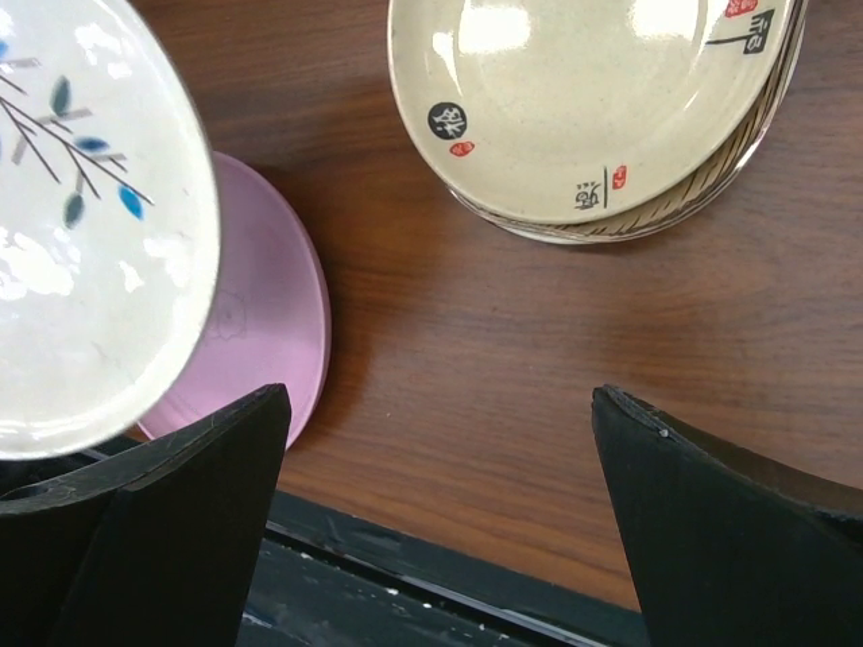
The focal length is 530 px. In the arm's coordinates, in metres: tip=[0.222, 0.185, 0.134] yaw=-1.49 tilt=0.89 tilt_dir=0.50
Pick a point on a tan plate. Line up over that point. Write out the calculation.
Tan plate: pixel (693, 194)
Spot straight below the gripper: (552, 348)
Gap right in the picture: about 0.061 m
Gap up in the picture: about 0.064 m
Picture right, in the arm's axes = (cos(yaw), sin(yaw)) = (cos(-1.49), sin(-1.49)) = (0.081, -0.997)
Picture up, in the arm's axes = (-sin(yaw), cos(yaw)) = (0.997, 0.081)
Move = gap right * picture right + gap up * picture up = 0.061 * (0.081, -0.997) + 0.064 * (0.997, 0.081) = (0.069, -0.056) m
Target = tip + move = (0.222, 0.185) + (0.069, -0.056) = (0.291, 0.129) m
Distance to move = sqrt(0.069^2 + (-0.056)^2) = 0.089 m
Lined up before the move (within 0.02 m)? 0.089 >= 0.02, so no
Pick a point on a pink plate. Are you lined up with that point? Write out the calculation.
Pink plate: pixel (267, 326)
Spot straight below the gripper: (552, 348)
Gap right in the picture: about -0.178 m
Gap up in the picture: about 0.004 m
Picture right, in the arm's axes = (cos(yaw), sin(yaw)) = (cos(-1.49), sin(-1.49)) = (0.081, -0.997)
Picture up, in the arm's axes = (-sin(yaw), cos(yaw)) = (0.997, 0.081)
Move = gap right * picture right + gap up * picture up = -0.178 * (0.081, -0.997) + 0.004 * (0.997, 0.081) = (-0.010, 0.178) m
Target = tip + move = (0.222, 0.185) + (-0.010, 0.178) = (0.212, 0.363) m
Distance to move = sqrt((-0.010)^2 + 0.178^2) = 0.178 m
Lined up (within 0.02 m)? 0.178 >= 0.02, so no
